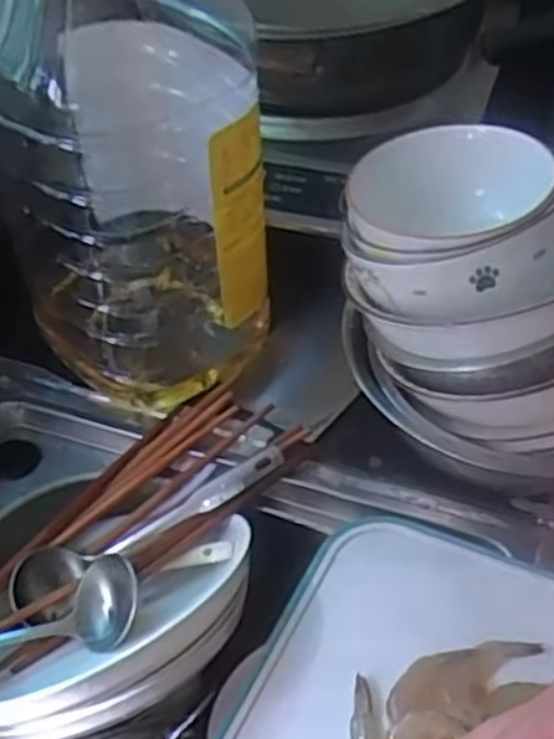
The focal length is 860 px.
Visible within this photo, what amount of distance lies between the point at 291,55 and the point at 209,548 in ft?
1.202

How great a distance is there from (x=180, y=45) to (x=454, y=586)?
37.6 cm

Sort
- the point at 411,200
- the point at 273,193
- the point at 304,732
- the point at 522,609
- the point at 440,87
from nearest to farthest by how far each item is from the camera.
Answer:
the point at 304,732 < the point at 522,609 < the point at 411,200 < the point at 273,193 < the point at 440,87

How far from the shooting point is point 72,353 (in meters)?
0.602

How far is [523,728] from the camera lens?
309mm

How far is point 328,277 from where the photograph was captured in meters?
0.700

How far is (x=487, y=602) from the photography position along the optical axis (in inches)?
19.23

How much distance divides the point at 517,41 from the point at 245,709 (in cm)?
46.6

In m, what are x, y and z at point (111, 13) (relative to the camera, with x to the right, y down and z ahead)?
(-0.101, -0.216, 0.564)

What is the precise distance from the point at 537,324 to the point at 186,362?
0.839ft

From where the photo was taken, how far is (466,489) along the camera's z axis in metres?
0.550

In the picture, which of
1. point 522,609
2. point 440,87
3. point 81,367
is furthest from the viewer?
point 440,87

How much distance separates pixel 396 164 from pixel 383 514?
0.215 metres

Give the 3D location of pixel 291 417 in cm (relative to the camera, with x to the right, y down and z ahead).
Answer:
(1.0, 3.4, 59.3)

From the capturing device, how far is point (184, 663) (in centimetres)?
46.9

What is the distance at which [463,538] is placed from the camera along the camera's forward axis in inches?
20.66

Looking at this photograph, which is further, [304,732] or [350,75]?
[350,75]

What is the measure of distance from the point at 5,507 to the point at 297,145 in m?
0.345

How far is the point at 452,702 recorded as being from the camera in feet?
1.420

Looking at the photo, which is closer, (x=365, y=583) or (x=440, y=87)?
(x=365, y=583)

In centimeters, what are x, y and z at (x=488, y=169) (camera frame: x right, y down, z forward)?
(12.8, -11.9, 53.0)

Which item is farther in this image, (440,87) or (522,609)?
(440,87)

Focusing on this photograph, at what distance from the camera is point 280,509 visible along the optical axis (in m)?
0.568
